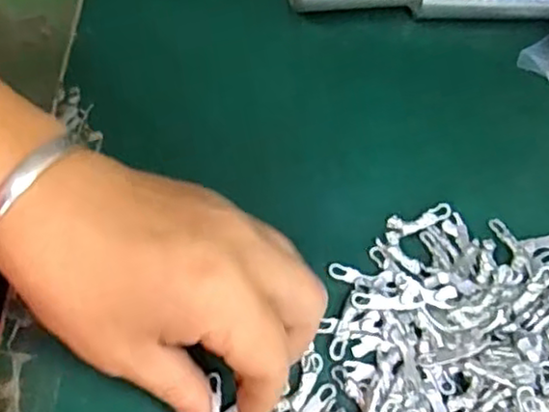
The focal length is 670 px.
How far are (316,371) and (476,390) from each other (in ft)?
0.200

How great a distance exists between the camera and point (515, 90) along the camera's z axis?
0.322 metres

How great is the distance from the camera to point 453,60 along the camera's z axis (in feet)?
1.068

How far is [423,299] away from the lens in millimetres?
277

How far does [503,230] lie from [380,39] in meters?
0.108

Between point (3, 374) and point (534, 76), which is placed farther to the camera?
point (534, 76)

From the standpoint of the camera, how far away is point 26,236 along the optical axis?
205 mm

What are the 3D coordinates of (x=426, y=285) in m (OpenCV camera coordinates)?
(0.062, 0.032, 0.279)

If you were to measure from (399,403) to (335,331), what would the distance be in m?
0.037

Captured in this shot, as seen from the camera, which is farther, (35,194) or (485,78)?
(485,78)

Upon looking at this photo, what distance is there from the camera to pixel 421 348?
0.905ft

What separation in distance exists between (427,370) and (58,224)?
0.155m

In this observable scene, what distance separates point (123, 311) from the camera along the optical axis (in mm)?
208

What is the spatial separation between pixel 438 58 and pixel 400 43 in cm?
1.9

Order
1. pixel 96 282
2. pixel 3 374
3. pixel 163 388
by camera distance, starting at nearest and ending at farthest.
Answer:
pixel 96 282
pixel 163 388
pixel 3 374

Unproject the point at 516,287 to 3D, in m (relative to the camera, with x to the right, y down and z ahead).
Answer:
(0.098, 0.032, 0.278)

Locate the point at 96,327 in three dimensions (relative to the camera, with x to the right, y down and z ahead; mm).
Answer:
(-57, 38, 212)

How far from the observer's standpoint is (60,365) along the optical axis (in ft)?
0.890

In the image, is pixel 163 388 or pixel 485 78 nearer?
pixel 163 388

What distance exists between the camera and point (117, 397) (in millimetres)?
269

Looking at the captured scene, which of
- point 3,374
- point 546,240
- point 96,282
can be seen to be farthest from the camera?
point 546,240

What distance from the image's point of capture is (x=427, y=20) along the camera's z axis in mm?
326

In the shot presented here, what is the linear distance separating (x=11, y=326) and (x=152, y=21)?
6.20 inches
